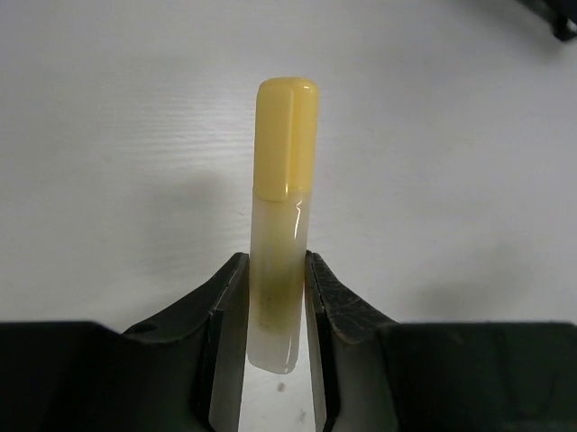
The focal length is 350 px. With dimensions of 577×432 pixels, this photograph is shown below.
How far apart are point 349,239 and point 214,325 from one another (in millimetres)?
179

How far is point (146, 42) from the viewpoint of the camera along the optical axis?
0.649 feet

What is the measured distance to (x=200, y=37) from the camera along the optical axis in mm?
210

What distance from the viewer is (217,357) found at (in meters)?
0.080

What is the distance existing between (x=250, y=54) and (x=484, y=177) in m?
0.218

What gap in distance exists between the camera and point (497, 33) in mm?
307

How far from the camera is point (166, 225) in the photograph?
0.201 meters

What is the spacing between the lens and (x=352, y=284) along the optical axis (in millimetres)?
249

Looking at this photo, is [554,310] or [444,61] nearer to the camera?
[444,61]

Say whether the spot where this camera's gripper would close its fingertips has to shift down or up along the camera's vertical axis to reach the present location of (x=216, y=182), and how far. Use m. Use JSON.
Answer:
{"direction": "up", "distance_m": 0.040}

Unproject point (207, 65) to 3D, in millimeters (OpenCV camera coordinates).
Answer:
(-50, -94, 211)

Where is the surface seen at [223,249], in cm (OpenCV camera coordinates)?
(-4.1, 1.7, 21.4)

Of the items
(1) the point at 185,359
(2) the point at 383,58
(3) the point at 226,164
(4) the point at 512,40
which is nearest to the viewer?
(1) the point at 185,359

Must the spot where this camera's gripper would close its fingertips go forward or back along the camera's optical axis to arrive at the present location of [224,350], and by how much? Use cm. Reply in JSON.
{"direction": "back", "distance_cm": 6.3}

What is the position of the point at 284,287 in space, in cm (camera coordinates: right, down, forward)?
(-0.3, 2.7, 14.1)

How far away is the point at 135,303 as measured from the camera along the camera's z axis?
0.195 m

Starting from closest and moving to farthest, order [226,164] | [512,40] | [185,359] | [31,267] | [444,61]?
1. [185,359]
2. [31,267]
3. [226,164]
4. [444,61]
5. [512,40]

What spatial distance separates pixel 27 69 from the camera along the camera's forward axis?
0.176 metres

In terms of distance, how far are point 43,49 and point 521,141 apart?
0.365 meters

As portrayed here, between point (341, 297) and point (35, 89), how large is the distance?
188mm

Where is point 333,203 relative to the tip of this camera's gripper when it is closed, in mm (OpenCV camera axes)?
(35, -28, 94)

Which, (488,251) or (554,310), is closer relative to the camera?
(488,251)

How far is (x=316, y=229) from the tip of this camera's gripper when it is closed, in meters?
0.092

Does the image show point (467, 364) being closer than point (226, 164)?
Yes

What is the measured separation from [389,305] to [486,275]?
0.340 feet

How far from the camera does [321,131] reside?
0.240 metres

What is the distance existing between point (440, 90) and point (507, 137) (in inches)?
3.30
